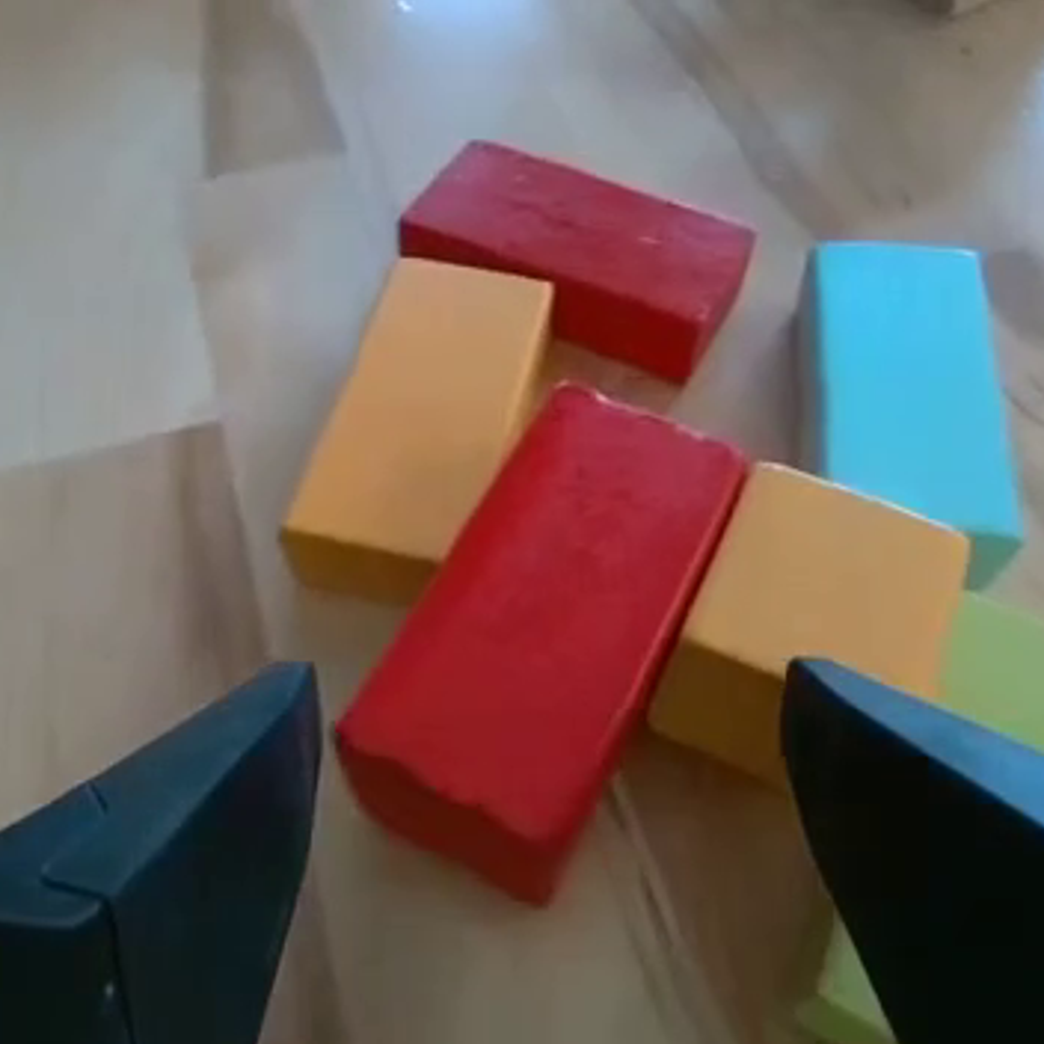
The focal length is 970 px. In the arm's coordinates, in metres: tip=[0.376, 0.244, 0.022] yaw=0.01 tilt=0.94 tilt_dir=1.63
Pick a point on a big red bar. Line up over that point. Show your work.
Big red bar: at (541, 630)
Spot straight below the gripper: (568, 710)
Error right in the image ~ -0.003 m
Error up in the image ~ 0.010 m
Image right, in the arm's axes = (cos(yaw), sin(yaw)) = (cos(0.01), sin(0.01)) = (1.000, 0.010)
Image up, in the arm's axes = (-sin(yaw), cos(yaw)) = (-0.010, 1.000)
Move = error right * image right + error up * image up = -0.003 * (1.000, 0.010) + 0.010 * (-0.010, 1.000) = (-0.003, 0.010) m
Goal = tip + move = (0.376, 0.244) + (-0.003, 0.010) = (0.373, 0.254) m
Distance to move = sqrt((-0.003)**2 + 0.010**2) = 0.010 m
Lined up already (within 0.02 m)? 0.010 < 0.02, so yes
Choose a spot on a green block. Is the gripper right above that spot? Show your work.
Green block: at (1039, 710)
Spot straight below the gripper: (568, 710)
Error right in the image ~ 0.062 m
Error up in the image ~ 0.005 m
Image right, in the arm's axes = (cos(yaw), sin(yaw)) = (cos(0.01), sin(0.01)) = (1.000, 0.010)
Image up, in the arm's axes = (-sin(yaw), cos(yaw)) = (-0.010, 1.000)
Move = error right * image right + error up * image up = 0.062 * (1.000, 0.010) + 0.005 * (-0.010, 1.000) = (0.062, 0.006) m
Goal = tip + move = (0.376, 0.244) + (0.062, 0.006) = (0.438, 0.250) m
Distance to move = sqrt(0.062**2 + 0.006**2) = 0.062 m
Lined up (within 0.02 m)? 0.062 >= 0.02, so no
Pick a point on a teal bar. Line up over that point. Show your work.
Teal bar: at (909, 395)
Spot straight below the gripper: (568, 710)
Error right in the image ~ 0.057 m
Error up in the image ~ 0.057 m
Image right, in the arm's axes = (cos(yaw), sin(yaw)) = (cos(0.01), sin(0.01)) = (1.000, 0.010)
Image up, in the arm's axes = (-sin(yaw), cos(yaw)) = (-0.010, 1.000)
Move = error right * image right + error up * image up = 0.057 * (1.000, 0.010) + 0.057 * (-0.010, 1.000) = (0.056, 0.058) m
Goal = tip + move = (0.376, 0.244) + (0.056, 0.058) = (0.432, 0.302) m
Distance to move = sqrt(0.056**2 + 0.058**2) = 0.081 m
Lined up already (within 0.02 m)? 0.081 >= 0.02, so no
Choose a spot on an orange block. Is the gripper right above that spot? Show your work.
Orange block: at (419, 422)
Spot straight below the gripper: (568, 710)
Error right in the image ~ -0.020 m
Error up in the image ~ 0.053 m
Image right, in the arm's axes = (cos(yaw), sin(yaw)) = (cos(0.01), sin(0.01)) = (1.000, 0.010)
Image up, in the arm's axes = (-sin(yaw), cos(yaw)) = (-0.010, 1.000)
Move = error right * image right + error up * image up = -0.020 * (1.000, 0.010) + 0.053 * (-0.010, 1.000) = (-0.021, 0.053) m
Goal = tip + move = (0.376, 0.244) + (-0.021, 0.053) = (0.355, 0.297) m
Distance to move = sqrt((-0.021)**2 + 0.053**2) = 0.057 m
Lined up (within 0.02 m)? 0.057 >= 0.02, so no
